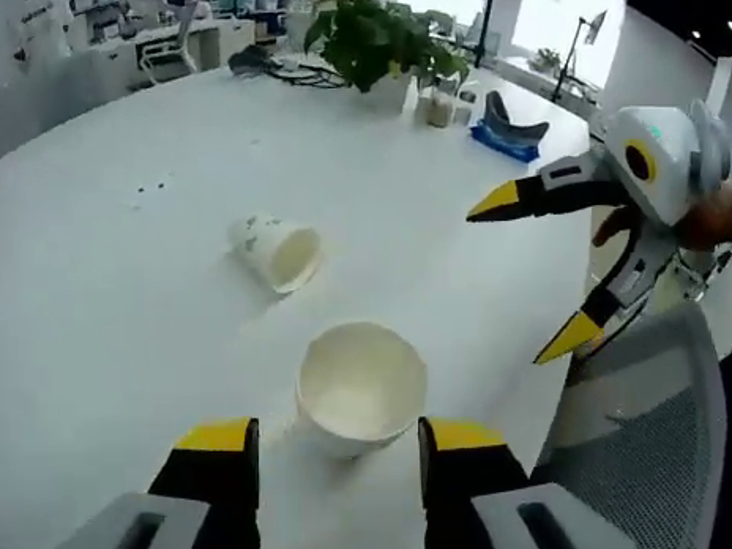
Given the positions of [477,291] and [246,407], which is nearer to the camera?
[246,407]

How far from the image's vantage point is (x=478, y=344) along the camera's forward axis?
1.115ft

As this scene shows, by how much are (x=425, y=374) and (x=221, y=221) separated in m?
0.329

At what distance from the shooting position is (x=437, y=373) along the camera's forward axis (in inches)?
12.17

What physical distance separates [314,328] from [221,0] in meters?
4.589

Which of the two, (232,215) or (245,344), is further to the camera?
(232,215)

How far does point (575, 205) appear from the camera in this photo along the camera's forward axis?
0.734ft

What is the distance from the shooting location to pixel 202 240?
36.9 cm

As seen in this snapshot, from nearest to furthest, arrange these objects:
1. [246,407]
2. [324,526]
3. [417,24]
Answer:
[324,526], [246,407], [417,24]

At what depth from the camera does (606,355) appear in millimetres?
317

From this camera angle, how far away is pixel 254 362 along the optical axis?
0.283m

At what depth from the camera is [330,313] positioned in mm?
335

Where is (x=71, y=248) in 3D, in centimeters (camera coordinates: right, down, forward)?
(-39.1, -3.1, 31.6)

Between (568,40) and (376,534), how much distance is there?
5769 millimetres

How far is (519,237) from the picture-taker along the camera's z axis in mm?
486

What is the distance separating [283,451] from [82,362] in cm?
21.9

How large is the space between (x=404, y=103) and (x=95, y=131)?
78.4 cm

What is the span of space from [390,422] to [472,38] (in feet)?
8.079

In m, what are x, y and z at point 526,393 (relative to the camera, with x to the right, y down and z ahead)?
(0.170, 0.125, 0.306)

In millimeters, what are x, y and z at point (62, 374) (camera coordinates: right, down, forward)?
(-296, 105, 215)

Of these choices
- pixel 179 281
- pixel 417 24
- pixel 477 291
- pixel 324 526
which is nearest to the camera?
pixel 324 526

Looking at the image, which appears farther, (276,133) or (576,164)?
(276,133)

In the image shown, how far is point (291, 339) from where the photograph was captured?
1.004 feet
